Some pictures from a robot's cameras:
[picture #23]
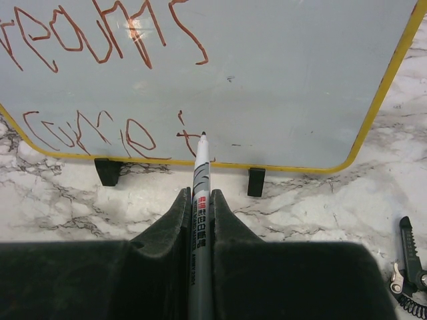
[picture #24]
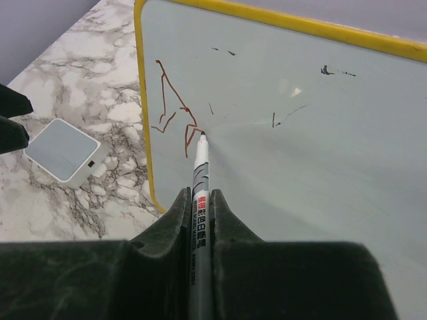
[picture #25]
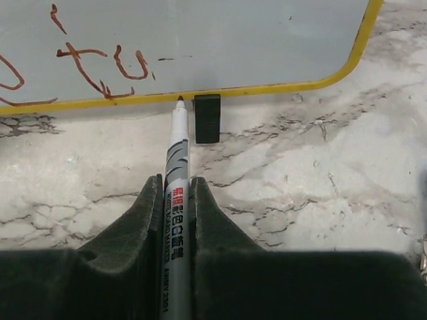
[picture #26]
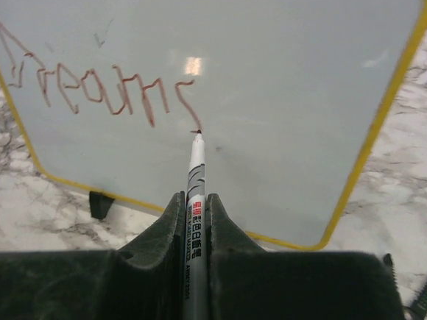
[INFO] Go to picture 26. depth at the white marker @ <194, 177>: 15.0 cm
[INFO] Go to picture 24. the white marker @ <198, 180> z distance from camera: 14.6 cm
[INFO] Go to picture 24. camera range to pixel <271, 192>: 18.1 cm
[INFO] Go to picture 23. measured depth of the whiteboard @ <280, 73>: 17.0 cm
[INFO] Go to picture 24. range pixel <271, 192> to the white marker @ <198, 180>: 6.1 cm
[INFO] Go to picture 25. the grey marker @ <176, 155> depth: 15.1 cm
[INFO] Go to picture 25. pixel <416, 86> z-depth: 21.7 cm
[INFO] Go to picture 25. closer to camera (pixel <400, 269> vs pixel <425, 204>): pixel <400, 269>
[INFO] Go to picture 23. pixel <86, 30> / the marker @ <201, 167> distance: 11.1 cm
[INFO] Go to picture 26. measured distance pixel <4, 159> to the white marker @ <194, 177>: 32.4 cm
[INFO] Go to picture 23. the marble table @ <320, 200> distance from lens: 23.7 cm
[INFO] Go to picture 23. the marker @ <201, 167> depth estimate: 15.6 cm
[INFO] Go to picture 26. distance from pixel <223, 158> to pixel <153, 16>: 10.3 cm
